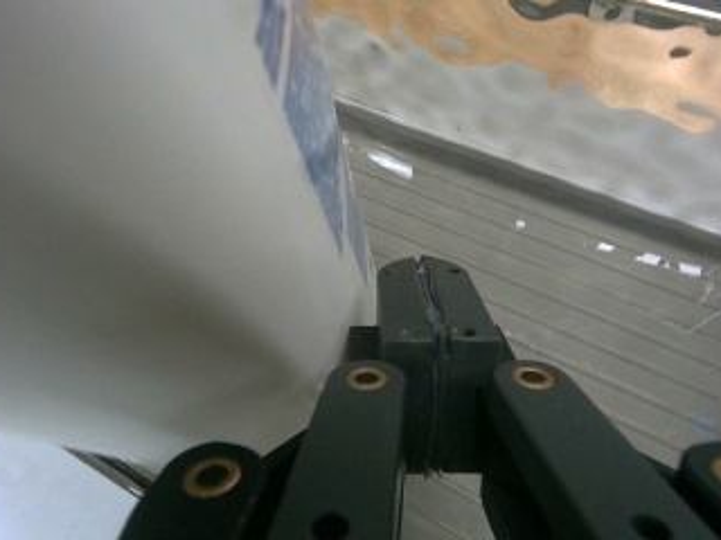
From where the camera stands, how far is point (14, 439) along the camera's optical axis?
0.163m

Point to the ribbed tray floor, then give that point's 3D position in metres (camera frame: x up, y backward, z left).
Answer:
[575, 327], at (-0.019, -0.163, -0.073)

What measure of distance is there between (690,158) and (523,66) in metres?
0.061

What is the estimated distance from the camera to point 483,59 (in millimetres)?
162

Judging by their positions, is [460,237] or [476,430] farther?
[460,237]

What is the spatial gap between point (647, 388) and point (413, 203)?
102 millimetres

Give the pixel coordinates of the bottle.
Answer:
(102, 212)

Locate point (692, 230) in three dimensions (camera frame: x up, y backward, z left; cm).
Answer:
(1.4, -17.2, -12.0)

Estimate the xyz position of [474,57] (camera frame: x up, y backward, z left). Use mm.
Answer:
(72, -163, -38)

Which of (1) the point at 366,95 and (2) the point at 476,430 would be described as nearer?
(2) the point at 476,430

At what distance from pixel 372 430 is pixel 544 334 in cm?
11.7

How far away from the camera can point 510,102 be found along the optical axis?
17.1cm

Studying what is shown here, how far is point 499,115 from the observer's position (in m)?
0.178

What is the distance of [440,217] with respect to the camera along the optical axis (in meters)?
0.186

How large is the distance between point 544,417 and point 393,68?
0.155 m

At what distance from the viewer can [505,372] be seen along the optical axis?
73 millimetres

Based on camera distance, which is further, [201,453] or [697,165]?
[697,165]

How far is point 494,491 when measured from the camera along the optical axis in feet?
0.246

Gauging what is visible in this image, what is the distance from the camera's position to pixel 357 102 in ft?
0.689
